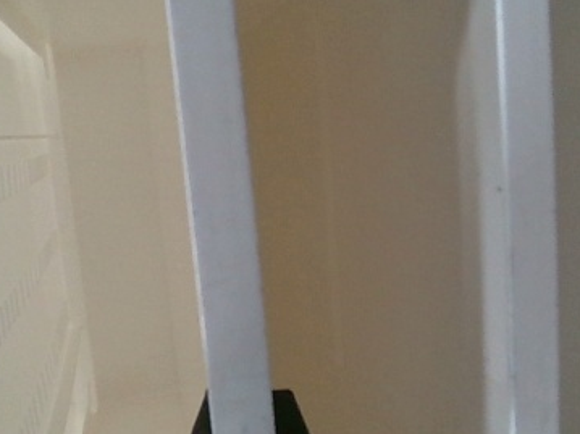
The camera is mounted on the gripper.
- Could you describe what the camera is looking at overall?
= The view is a close look at pale cream and beige surfaces, with two whitish bars running from top to bottom. Rows of faint slots or ridges show along the left side, and a dark shape pokes in at the bottom edge.
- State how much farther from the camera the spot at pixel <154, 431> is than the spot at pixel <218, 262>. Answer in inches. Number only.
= 13.0
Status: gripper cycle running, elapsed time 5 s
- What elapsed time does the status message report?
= 5 s
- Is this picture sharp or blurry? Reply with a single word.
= Blurry
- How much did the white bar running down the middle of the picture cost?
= Can't tell from a photo.
